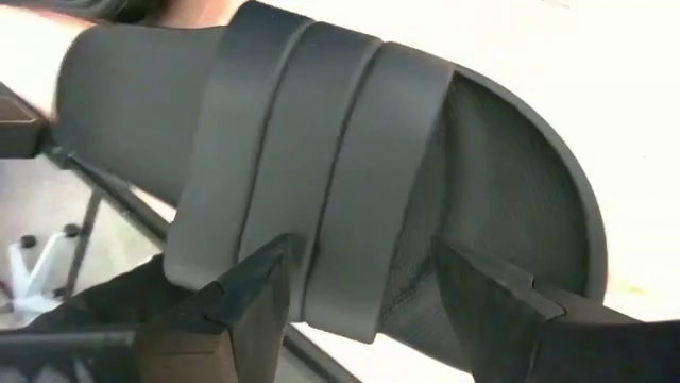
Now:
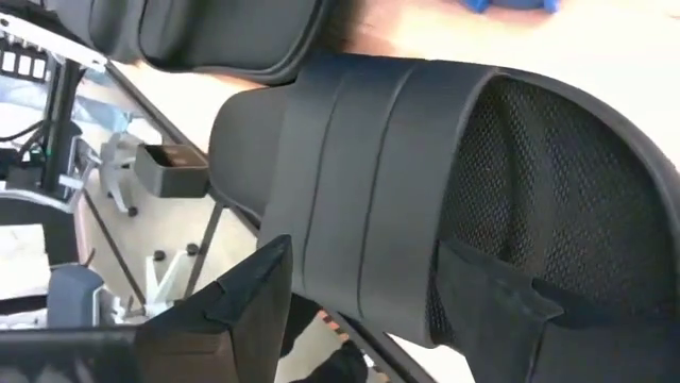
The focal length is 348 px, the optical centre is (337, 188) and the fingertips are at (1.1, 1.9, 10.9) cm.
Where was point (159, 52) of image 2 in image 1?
out of view
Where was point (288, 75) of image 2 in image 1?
[104, 9]
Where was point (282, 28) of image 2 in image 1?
out of view
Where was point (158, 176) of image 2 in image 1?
out of view
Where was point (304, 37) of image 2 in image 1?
out of view
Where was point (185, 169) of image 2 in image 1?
[6, 124]
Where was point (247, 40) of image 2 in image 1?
out of view
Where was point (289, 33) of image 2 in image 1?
out of view
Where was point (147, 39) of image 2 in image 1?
out of view
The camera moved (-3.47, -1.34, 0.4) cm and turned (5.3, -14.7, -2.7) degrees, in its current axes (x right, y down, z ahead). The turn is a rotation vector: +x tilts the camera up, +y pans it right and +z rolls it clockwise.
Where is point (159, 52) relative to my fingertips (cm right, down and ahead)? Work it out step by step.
Match in image 1: out of view, so can't triangulate
Depth ≈ 27.0 cm
Right of the camera ≈ -14.0 cm
Down from the camera ≈ -10.7 cm
From the fingertips = (right, down, depth) − fingertips = (-14.0, -10.7, 27.0) − (1.1, 1.9, 10.9) = (-15.1, -12.6, 16.1) cm
Between the fingers? no
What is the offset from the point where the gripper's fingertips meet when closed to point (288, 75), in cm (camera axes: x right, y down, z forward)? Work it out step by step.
Match in image 1: (104, 9)
Lens distortion: small
Corrected for the turn = (104, 9) rotated by (-5.3, 14.7, 2.7) degrees = (229, 59)
Disparity in x = 229 − 288 = -59 px
Pixels from centre = 229 − 337 = -108 px
Depth = (focal length × move right − pixels from centre × move ahead) ÷ disparity = (348 × (-3.47) − (-108) × 0.4) ÷ (-59) = (-1207.56 − (-43.2)) ÷ (-59) = -1164.36 ÷ (-59) = 19.7 cm
Right of the camera = (x − centre x) × depth ÷ focal length = (288 − 337) × 19.7 ÷ 348 = -2.8 cm
Down from the camera = (y − centre y) × depth ÷ focal length = (75 − 188) × 19.7 ÷ 348 = -6.4 cm
From the fingertips = (right, down, depth) − fingertips = (-2.8, -6.4, 19.7) − (1.1, 1.9, 10.9) = (-3.9, -8.3, 8.8) cm
Between the fingers? no
